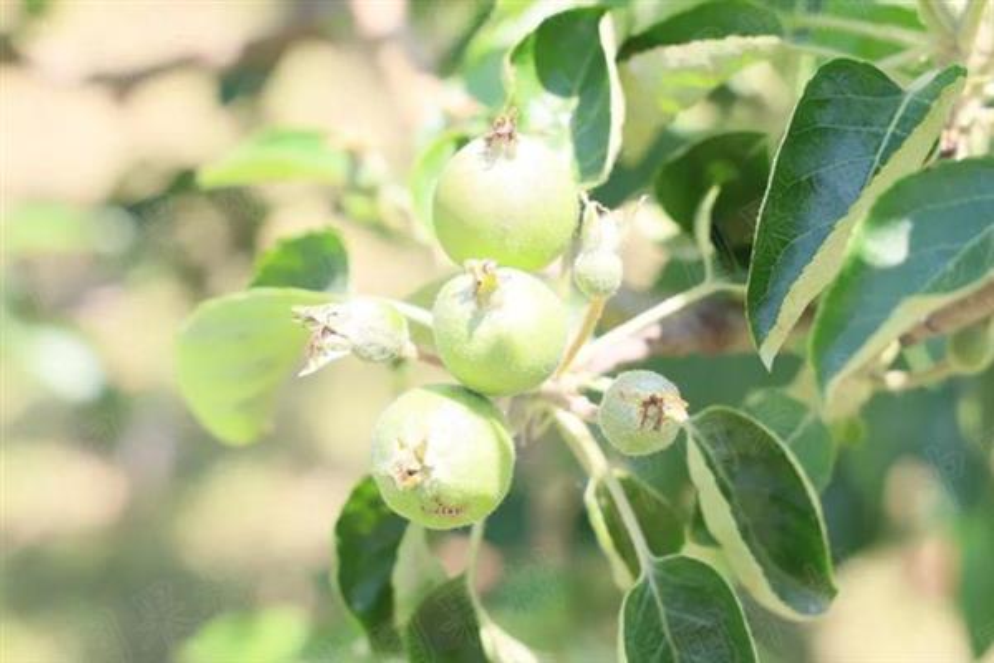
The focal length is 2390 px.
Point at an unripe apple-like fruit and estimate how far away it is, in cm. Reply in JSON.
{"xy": [506, 203], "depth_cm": 35.8}
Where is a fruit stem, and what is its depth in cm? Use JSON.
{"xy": [660, 314], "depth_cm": 40.1}
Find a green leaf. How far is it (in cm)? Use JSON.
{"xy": [835, 183], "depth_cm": 35.8}
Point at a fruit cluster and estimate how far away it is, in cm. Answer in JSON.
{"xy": [492, 333], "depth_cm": 34.9}
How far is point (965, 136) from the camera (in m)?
0.408
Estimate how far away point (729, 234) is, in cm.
43.0
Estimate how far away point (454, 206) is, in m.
0.362
